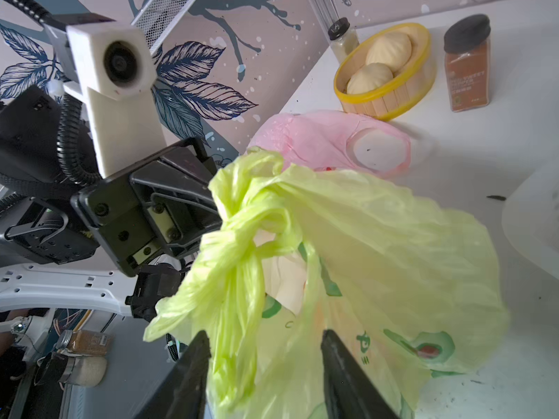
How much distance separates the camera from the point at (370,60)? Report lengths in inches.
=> 17.9 in
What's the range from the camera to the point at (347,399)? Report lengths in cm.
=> 6.8 cm
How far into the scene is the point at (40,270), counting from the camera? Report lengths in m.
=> 0.336 m
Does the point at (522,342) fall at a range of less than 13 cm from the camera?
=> no
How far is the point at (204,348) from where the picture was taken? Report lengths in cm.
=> 8.2 cm
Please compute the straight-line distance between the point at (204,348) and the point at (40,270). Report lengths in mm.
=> 427 mm
